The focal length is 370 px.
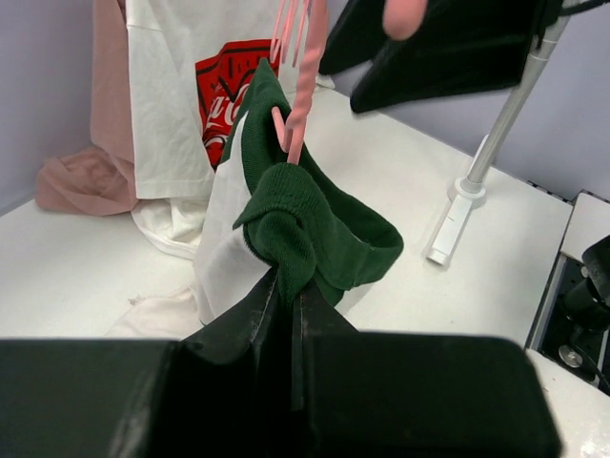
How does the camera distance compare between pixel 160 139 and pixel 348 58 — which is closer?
pixel 348 58

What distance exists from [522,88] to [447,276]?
0.278 meters

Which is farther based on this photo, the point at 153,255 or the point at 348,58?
the point at 153,255

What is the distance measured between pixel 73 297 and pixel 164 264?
0.118 m

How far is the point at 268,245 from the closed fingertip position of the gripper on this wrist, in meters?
0.031

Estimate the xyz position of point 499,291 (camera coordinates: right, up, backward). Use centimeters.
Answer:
(29.3, -8.3, -54.6)

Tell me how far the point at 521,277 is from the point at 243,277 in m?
0.549

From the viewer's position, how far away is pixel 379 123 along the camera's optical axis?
2.559 feet

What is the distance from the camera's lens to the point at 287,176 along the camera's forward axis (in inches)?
5.03

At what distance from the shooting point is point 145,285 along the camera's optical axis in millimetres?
497

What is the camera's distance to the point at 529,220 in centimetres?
64.4

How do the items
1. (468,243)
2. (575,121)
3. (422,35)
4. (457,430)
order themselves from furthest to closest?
(575,121) > (468,243) > (422,35) > (457,430)

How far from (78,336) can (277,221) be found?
435 millimetres

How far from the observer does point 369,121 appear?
0.782m

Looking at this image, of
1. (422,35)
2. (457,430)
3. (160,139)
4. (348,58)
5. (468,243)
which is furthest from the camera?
(468,243)

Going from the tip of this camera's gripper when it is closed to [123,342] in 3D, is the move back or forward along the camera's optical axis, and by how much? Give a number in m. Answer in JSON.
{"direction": "back", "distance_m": 0.114}

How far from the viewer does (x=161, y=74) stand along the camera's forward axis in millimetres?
414

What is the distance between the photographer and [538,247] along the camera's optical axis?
1.994ft

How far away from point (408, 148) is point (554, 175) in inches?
11.32

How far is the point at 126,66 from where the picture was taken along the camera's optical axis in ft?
1.285

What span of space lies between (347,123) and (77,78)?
48.3 cm

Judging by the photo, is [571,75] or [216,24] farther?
[571,75]

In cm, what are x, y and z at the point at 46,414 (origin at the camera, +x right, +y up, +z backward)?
(-2.1, -1.5, -3.0)

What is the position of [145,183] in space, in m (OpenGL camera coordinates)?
(-0.201, 0.066, -0.478)

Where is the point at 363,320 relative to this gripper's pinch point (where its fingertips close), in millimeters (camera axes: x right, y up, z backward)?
(89, -97, -347)

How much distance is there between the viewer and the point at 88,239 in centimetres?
53.4

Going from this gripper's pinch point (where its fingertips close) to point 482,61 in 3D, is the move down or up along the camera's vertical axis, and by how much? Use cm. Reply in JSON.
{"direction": "up", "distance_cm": 10.0}
